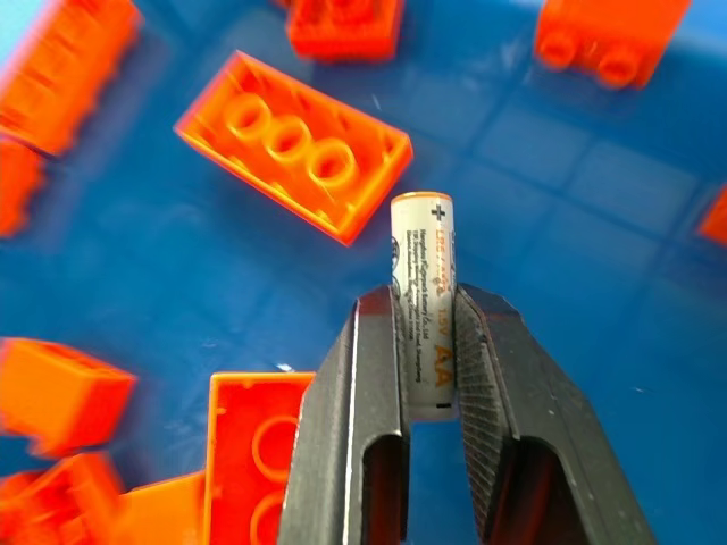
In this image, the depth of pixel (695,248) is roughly one hundred three millimetres.
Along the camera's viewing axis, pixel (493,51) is one hundred twenty-six millimetres out.
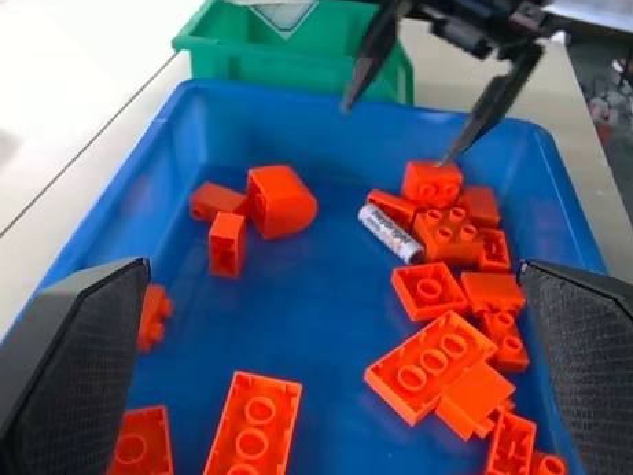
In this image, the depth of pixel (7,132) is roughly three hundred ninety millimetres.
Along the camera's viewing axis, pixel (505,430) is two hundred twenty-six millimetres out.
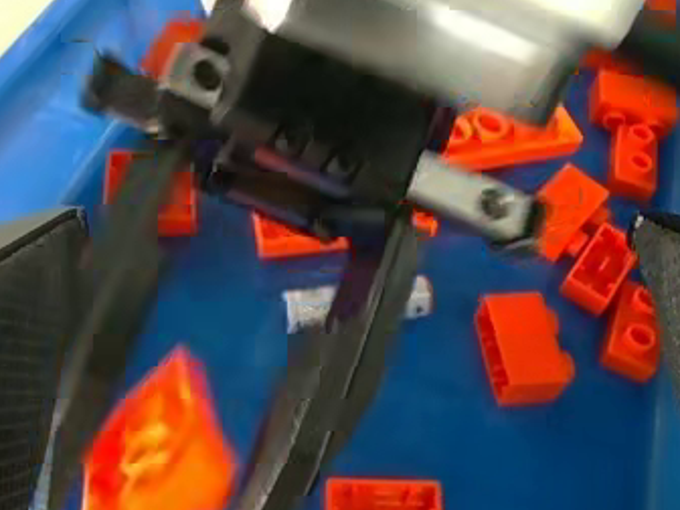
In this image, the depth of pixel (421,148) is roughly one hundred forty-three millimetres.
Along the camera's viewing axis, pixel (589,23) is eighty-eight millimetres out.
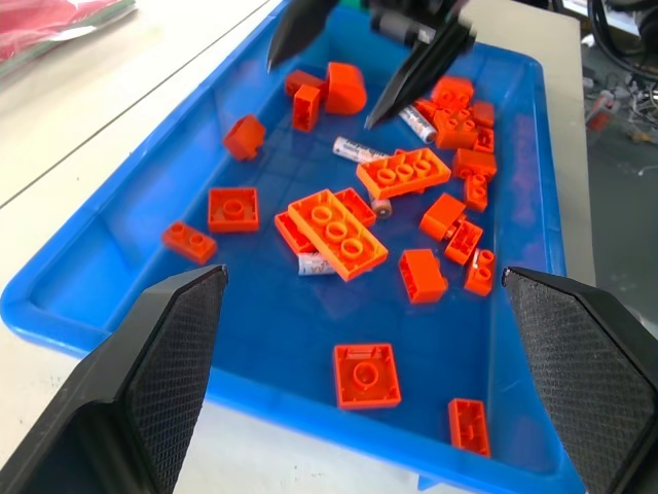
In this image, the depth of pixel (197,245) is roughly two hundred thirty-four millimetres.
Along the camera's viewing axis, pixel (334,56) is three hundred seventy-nine millimetres out.
